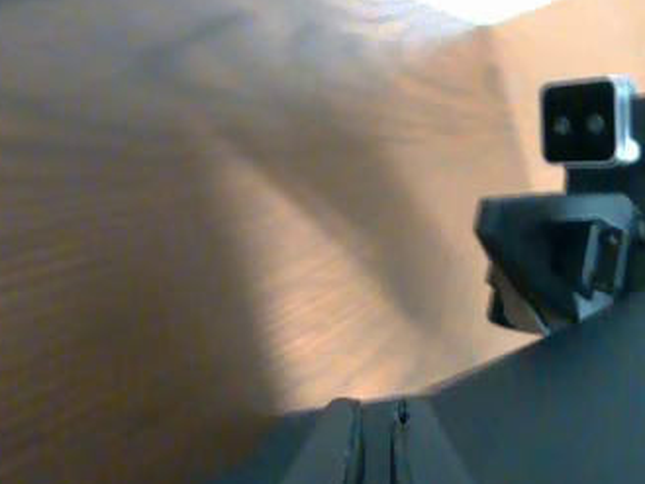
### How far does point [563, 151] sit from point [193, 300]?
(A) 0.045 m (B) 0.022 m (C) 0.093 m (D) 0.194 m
D

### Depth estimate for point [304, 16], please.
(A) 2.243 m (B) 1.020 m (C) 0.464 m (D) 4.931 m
C

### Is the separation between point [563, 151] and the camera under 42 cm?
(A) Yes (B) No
A

